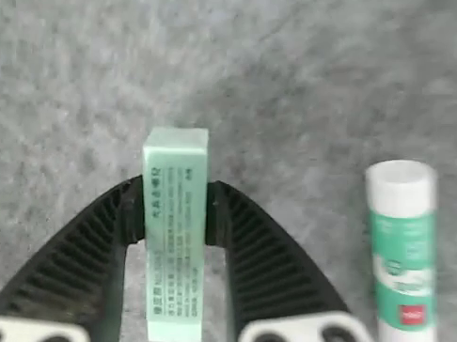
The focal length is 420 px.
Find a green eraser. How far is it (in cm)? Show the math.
Pixel: (175, 246)
Opposite edges: (146, 235), (204, 236)
Apparent size = sqrt((204 - 146)**2 + (236 - 235)**2) = 58 px
Real size ~ 1.7 cm
Distance from the camera = focal length * real size / apparent size = 420 * 1.7 / 58 = 12.3 cm
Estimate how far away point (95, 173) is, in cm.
15.0
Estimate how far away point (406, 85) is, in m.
0.15
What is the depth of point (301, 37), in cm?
13.9
